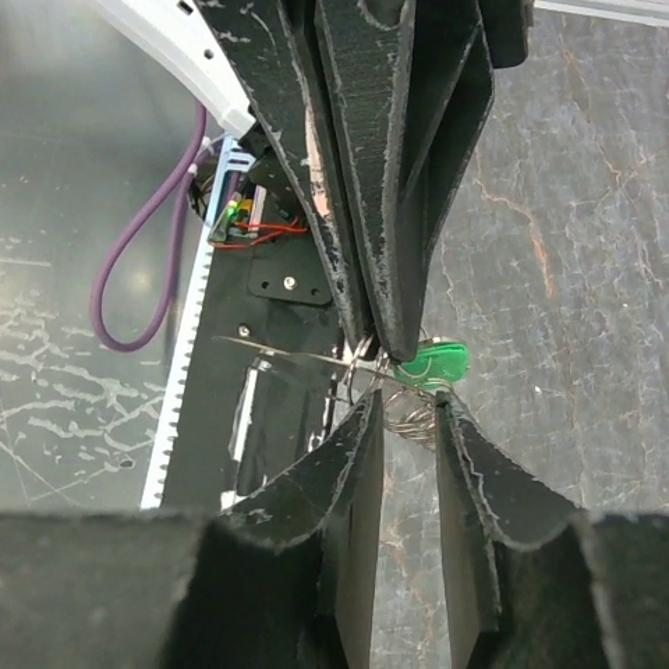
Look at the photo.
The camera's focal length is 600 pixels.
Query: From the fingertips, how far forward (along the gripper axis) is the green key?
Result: 0.013 m
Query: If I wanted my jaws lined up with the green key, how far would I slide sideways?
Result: right 0.002 m
